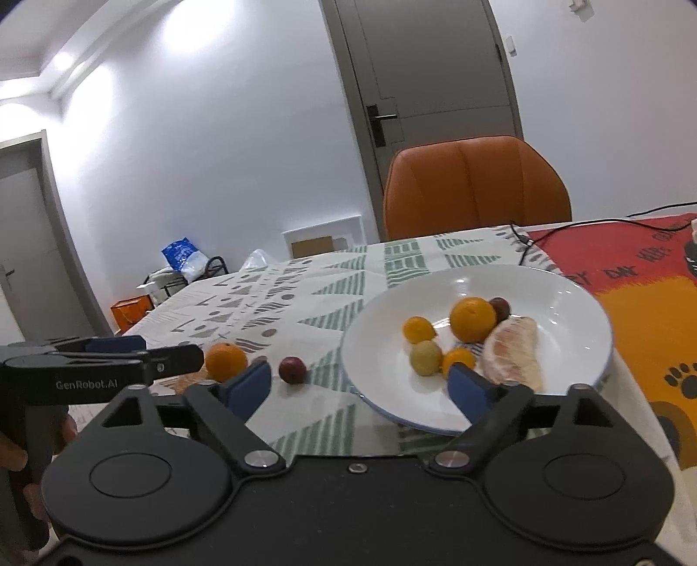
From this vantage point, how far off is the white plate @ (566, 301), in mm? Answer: 228 millimetres
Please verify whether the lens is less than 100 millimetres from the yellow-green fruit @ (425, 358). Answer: no
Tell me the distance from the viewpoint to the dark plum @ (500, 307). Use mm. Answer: 251 millimetres
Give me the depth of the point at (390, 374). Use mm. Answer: 241 millimetres
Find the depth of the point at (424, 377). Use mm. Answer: 234 millimetres
